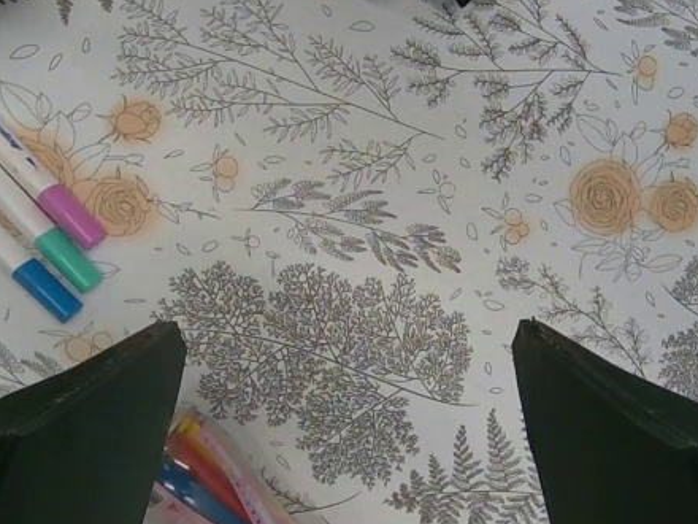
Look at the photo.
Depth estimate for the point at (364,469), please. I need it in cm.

approx. 30.8 cm

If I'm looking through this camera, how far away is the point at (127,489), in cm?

approx. 11.4 cm

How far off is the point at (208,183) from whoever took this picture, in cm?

approx. 28.7 cm

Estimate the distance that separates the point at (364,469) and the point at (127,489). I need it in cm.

approx. 20.8 cm

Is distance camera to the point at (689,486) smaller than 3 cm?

nope

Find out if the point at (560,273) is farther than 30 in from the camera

nope

